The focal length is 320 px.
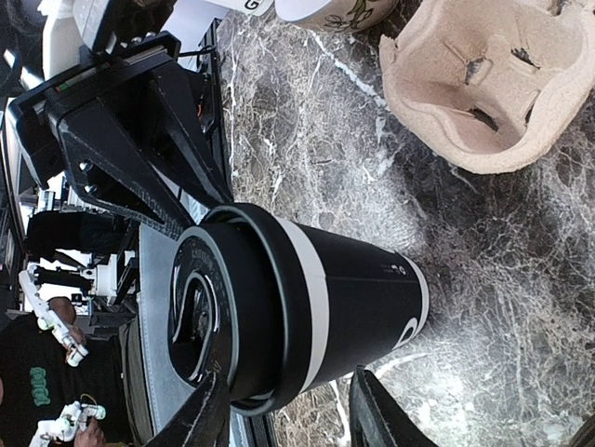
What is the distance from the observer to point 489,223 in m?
0.15

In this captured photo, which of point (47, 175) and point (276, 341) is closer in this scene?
point (276, 341)

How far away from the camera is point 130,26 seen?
0.09m

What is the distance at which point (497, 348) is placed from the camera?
13.3 centimetres

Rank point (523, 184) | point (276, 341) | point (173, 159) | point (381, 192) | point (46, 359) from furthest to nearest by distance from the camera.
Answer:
1. point (46, 359)
2. point (381, 192)
3. point (173, 159)
4. point (523, 184)
5. point (276, 341)

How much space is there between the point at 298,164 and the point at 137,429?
916 mm

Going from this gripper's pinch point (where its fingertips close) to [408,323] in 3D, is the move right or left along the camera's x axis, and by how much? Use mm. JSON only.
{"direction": "right", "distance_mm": 61}

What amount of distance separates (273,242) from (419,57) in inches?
5.22

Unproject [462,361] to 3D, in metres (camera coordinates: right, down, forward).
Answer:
(0.096, 0.076, 0.147)

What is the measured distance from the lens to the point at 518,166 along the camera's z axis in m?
0.10

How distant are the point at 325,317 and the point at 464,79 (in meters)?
0.16

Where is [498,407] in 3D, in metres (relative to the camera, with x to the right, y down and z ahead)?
(0.111, 0.097, 0.124)

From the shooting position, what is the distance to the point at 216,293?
107mm

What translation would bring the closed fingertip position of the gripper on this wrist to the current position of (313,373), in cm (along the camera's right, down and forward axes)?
(0.9, 0.2, 1.2)

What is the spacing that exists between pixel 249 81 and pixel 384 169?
0.26m

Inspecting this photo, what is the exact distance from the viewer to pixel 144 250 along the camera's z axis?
28.12 inches

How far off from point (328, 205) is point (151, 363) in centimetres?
58.7

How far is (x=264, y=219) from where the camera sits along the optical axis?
0.374 ft

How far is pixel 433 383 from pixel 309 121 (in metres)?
0.23

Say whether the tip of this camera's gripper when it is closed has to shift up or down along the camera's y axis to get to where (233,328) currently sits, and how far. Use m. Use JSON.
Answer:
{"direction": "up", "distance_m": 0.020}

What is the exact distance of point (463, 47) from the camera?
0.471ft

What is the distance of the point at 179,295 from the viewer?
13.2cm

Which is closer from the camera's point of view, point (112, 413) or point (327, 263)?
point (327, 263)

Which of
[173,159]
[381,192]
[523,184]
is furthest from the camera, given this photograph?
[381,192]

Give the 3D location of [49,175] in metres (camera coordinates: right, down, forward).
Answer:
(-0.131, -0.027, 0.140)

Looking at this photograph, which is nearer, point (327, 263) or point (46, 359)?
point (327, 263)

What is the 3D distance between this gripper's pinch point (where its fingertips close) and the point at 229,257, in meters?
0.05
